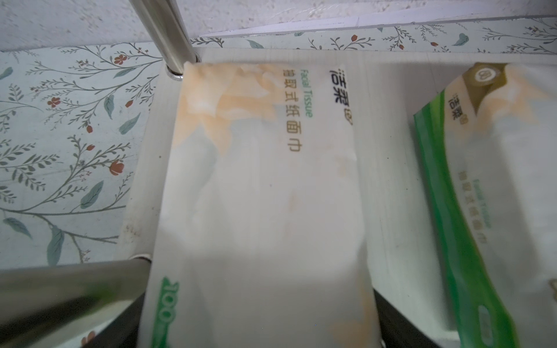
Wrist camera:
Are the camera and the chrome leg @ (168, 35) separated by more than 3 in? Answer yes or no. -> yes
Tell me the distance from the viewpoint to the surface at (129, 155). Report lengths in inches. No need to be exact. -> 8
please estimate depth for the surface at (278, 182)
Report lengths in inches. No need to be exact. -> 3
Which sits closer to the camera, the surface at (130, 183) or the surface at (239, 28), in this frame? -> surface at (130, 183)
